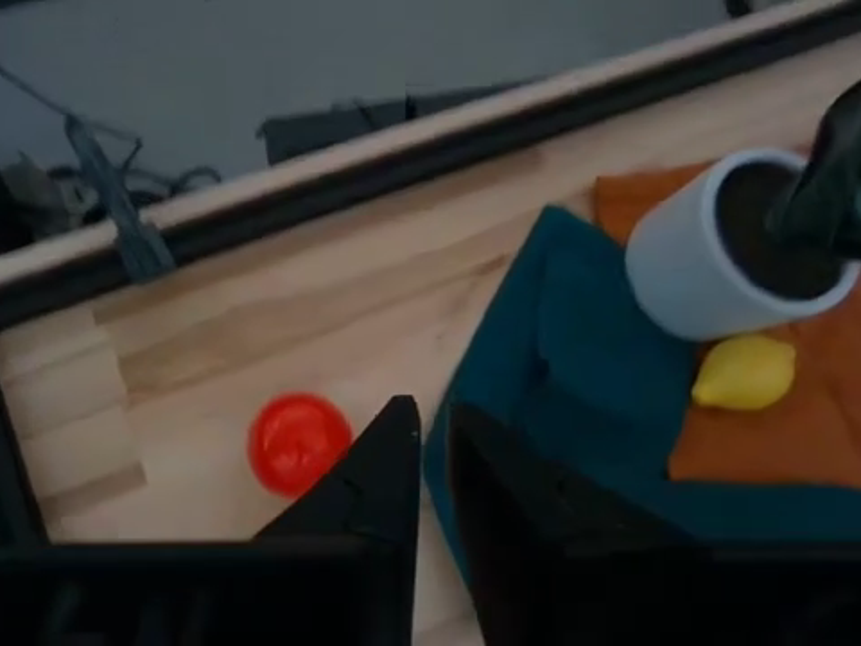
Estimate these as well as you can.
Q1. Would you say the white pot @ <696, 295> is to the right of my fingertips? Answer yes or no.
A1. yes

Q2. is the teal cloth @ <574, 370> farther than 11 cm from the gripper fingertips, measured straight-line? Answer yes or no.
A2. yes

